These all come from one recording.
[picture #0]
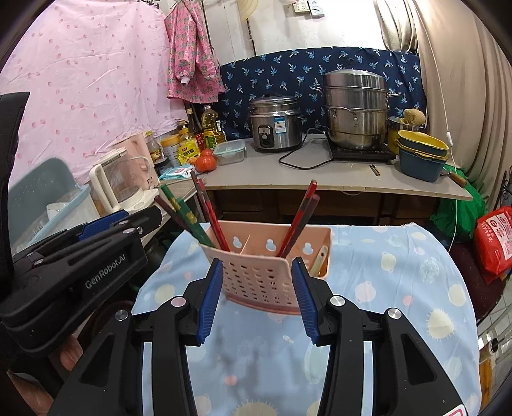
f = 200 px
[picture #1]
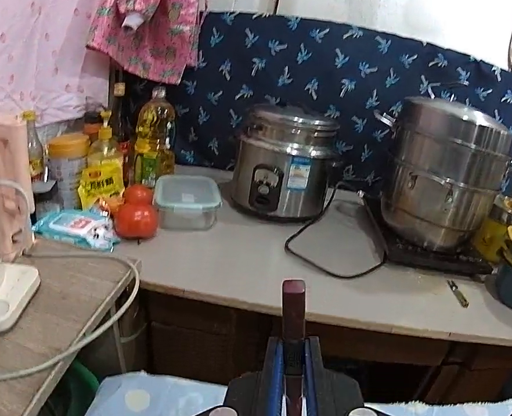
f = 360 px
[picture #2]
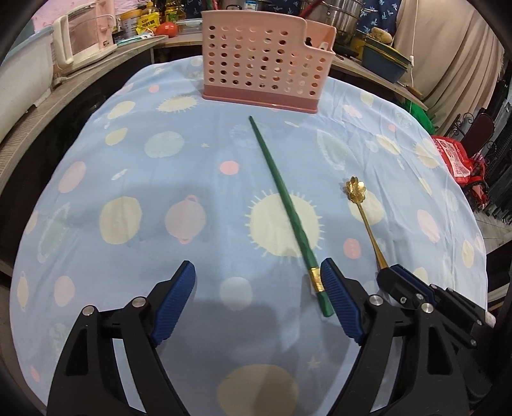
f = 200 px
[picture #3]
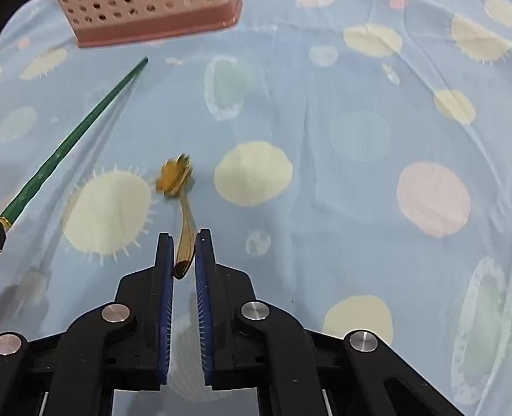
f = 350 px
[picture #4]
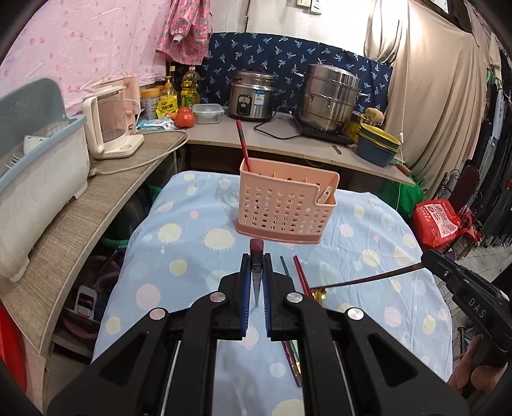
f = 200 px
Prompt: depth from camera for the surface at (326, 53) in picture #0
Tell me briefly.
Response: 29.0 inches from the camera.

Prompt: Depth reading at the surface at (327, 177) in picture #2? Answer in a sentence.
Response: It's roughly 7.9 inches from the lens.

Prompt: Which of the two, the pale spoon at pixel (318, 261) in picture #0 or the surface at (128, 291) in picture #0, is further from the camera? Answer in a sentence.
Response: The surface at (128, 291) in picture #0 is farther.

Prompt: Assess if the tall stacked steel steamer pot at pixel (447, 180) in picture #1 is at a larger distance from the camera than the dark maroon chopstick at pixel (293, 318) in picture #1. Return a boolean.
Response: True

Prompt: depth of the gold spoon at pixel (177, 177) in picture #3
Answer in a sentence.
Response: I'd say 8.1 inches.

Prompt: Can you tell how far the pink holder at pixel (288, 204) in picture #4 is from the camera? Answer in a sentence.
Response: It's 13.8 inches away.

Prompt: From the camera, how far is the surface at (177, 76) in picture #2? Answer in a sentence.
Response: I'd say 12.0 inches.

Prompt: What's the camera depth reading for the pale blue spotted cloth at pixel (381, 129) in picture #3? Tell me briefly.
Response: About 8.3 inches from the camera.

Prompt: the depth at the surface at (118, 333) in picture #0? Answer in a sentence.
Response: It's about 2.0 inches away.

